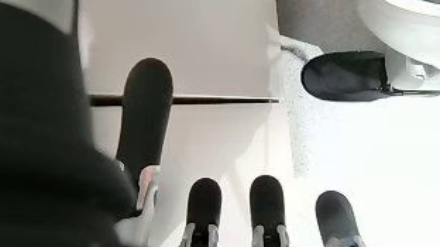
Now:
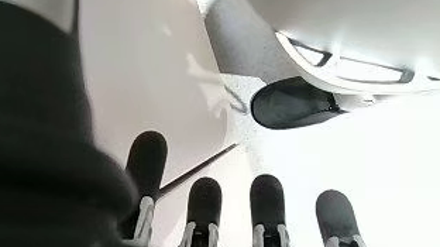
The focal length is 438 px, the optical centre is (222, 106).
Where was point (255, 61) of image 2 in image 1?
[318, 27]
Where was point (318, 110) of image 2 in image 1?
[368, 88]
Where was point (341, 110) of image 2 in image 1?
[391, 90]
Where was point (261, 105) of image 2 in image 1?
[312, 73]
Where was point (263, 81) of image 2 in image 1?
[320, 49]
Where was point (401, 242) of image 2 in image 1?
[420, 232]
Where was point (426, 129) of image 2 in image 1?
out of view
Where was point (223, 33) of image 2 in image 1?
out of view
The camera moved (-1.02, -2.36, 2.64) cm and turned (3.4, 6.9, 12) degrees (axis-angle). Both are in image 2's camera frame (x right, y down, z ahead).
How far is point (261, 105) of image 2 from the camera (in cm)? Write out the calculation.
In image 1: (312, 73)
Lens distortion: small
Corrected for the turn = (312, 73) rotated by (-3.4, -6.9, -12) degrees = (252, 87)
Shift in y = 87 - 105 = -18 px
Pixels from centre = 87 - 106 = -19 px
Depth = (focal length * move down - pixels from centre * move ahead) / shift = (438 * (-2.36) - (-19) * 2.64) / (-18) = (-1033.68 - (-50.16)) / (-18) = -983.52 / (-18) = 54.6 cm
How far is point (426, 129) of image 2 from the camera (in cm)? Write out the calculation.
In image 1: out of view, so can't triangulate
Estimated depth ~ 54.9 cm
